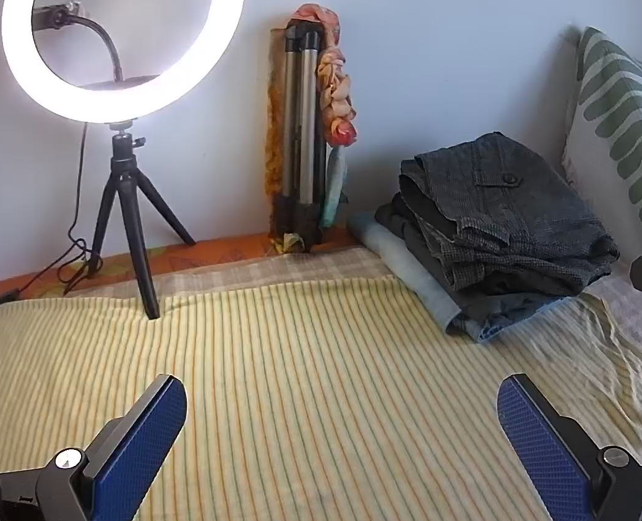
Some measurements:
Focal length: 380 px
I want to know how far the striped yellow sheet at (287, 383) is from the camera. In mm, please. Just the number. 317
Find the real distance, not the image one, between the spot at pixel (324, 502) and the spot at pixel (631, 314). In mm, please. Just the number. 469
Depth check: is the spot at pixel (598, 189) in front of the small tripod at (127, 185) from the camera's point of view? No
